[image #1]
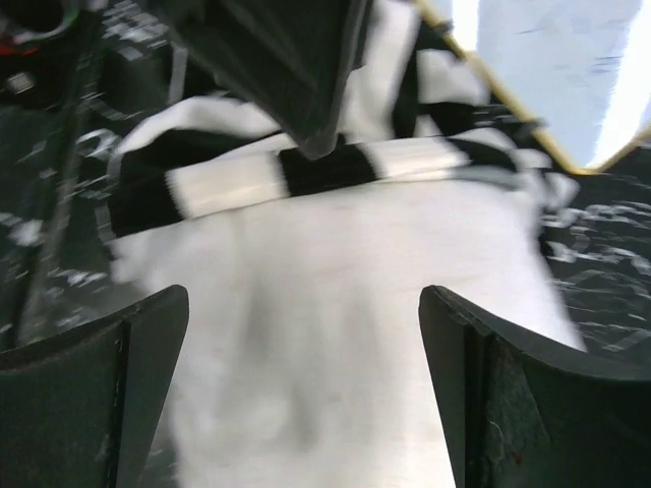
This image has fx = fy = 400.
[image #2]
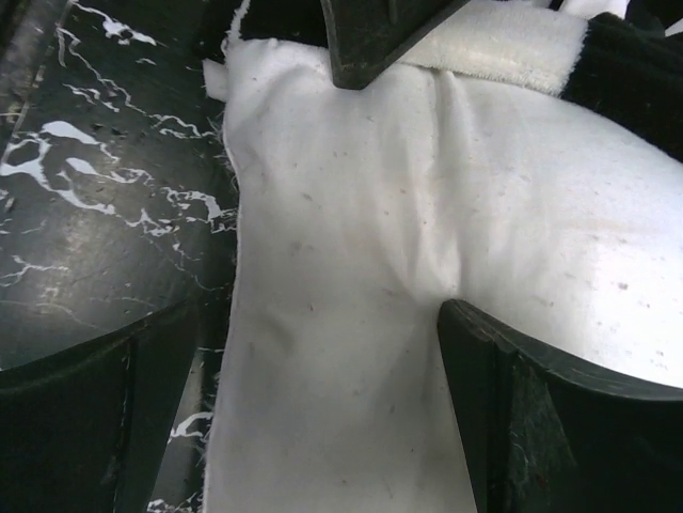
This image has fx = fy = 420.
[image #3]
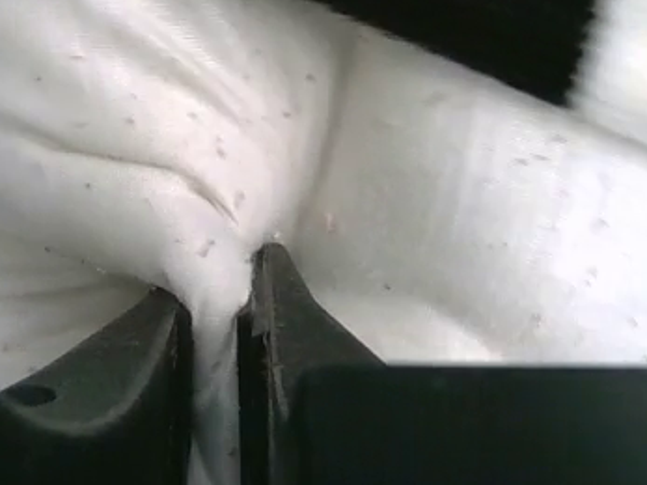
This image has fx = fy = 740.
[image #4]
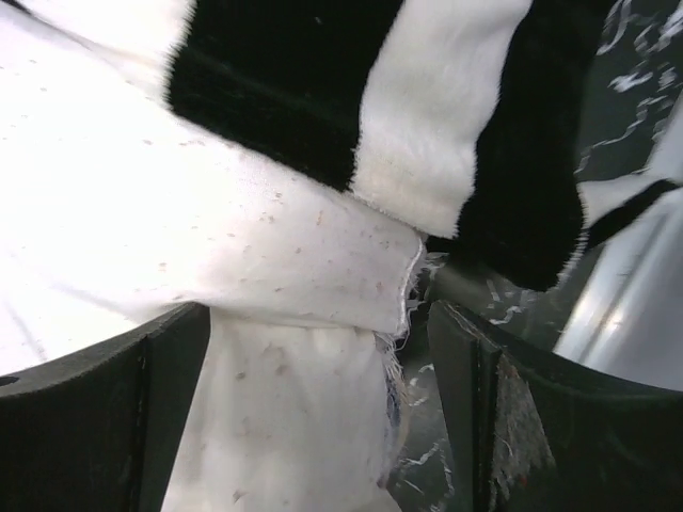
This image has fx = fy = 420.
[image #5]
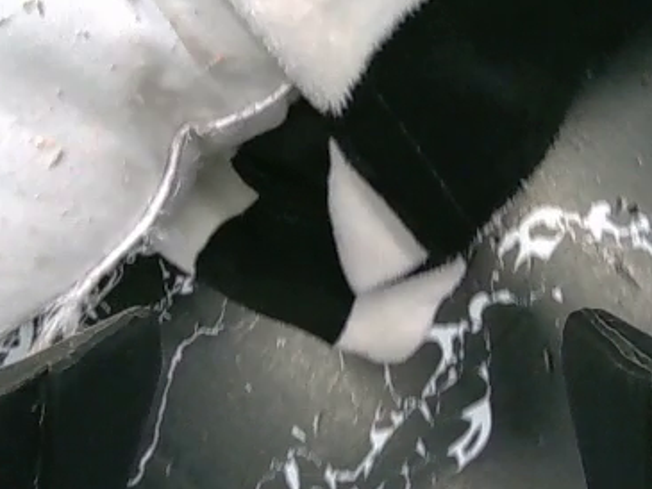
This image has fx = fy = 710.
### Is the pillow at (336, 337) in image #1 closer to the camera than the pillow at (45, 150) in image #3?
no

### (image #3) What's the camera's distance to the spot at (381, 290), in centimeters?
15.8 cm

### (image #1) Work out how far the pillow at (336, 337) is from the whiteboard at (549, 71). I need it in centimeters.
39.7 cm

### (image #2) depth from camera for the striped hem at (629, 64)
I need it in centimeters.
14.9 cm

